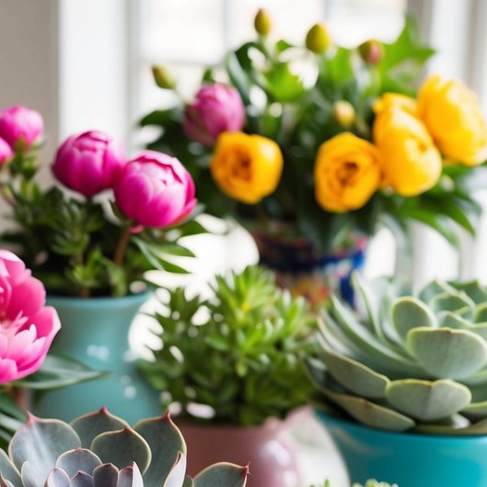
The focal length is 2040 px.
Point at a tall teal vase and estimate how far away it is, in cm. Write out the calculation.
Location: (101, 354)
Endpoints: (95, 299), (103, 406)
Size in the image = √((103 − 95)² + (406 − 299)²) = 107 px
Actual size ≈ 7.5 cm
Distance = focal length × actual size / size in the image = 2040 × 7.5 / 107 = 143.0 cm
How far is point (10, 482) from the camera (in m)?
1.05
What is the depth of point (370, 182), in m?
1.51
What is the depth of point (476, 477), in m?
1.26
